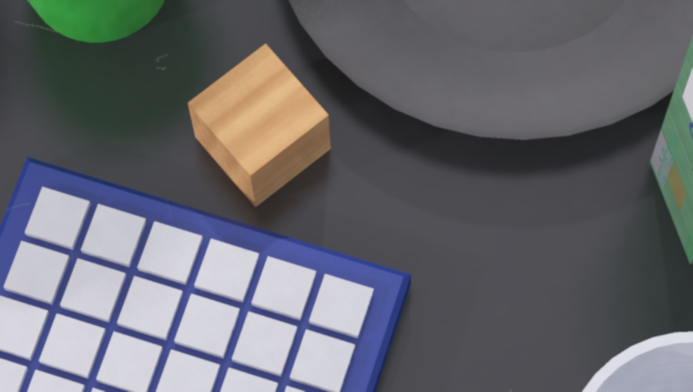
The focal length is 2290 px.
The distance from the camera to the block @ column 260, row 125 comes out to 28 inches.
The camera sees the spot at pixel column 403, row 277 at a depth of 29 inches.
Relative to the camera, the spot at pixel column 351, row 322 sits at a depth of 28 inches.
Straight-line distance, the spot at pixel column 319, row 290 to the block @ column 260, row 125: 2 inches.
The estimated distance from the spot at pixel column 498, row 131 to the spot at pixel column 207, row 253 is 4 inches.
